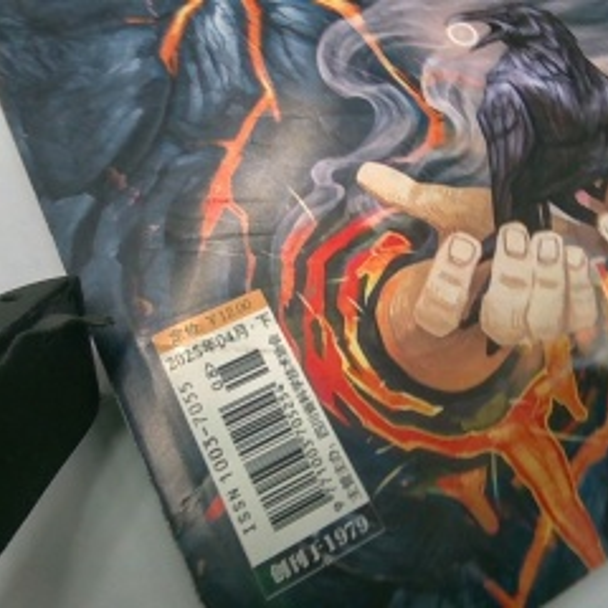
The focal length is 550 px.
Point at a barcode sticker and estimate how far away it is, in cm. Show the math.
Pixel: (300, 513)
Edge pixels: (200, 316), (323, 563)
Span in pixels = √((323 − 200)² + (563 − 316)²) = 276 px
True span ≈ 4.4 cm
Distance from the camera = focal length × true span ÷ span in pixels = 550 × 4.4 ÷ 276 = 8.8 cm
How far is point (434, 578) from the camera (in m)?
0.086
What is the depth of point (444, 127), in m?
0.113
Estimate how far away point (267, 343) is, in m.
0.092
